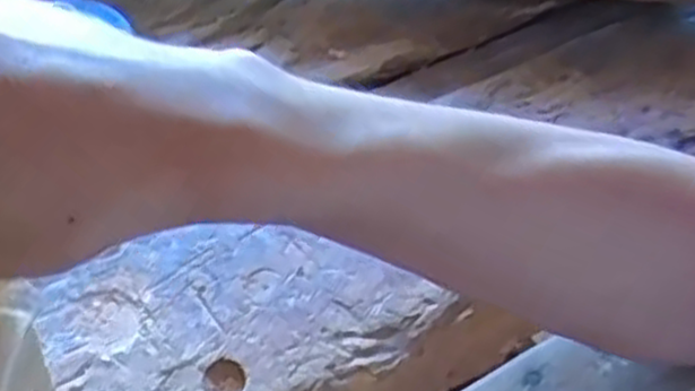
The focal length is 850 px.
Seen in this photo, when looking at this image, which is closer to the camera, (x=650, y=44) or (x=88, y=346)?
(x=88, y=346)

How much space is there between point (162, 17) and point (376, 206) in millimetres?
319

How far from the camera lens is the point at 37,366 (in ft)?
1.057

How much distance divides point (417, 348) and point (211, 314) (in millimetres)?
97

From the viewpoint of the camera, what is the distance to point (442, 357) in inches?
16.26

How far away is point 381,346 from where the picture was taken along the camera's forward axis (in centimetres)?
40.0

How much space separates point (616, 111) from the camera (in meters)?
0.509

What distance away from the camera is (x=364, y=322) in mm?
404

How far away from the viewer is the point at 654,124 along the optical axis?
19.75 inches

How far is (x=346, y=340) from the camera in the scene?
15.65 inches

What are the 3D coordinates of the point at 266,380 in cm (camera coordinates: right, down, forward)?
(-3.7, 8.2, 38.0)

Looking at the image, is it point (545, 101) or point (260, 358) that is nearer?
point (260, 358)

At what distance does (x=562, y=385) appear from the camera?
0.388m

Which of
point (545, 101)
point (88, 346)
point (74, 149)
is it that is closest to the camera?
point (74, 149)

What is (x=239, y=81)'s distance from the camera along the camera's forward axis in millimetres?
233

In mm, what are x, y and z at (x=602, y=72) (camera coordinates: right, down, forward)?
(146, -72, 525)

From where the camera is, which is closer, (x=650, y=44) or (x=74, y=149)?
(x=74, y=149)

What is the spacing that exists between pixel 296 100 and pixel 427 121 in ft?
0.159

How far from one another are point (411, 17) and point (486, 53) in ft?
0.190

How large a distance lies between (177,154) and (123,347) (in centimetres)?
19.2

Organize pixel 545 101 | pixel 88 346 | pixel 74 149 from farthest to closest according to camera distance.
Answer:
pixel 545 101
pixel 88 346
pixel 74 149

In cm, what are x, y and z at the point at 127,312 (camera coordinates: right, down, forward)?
(-10.5, 5.6, 39.5)

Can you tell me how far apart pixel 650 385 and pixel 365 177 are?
20.8 centimetres
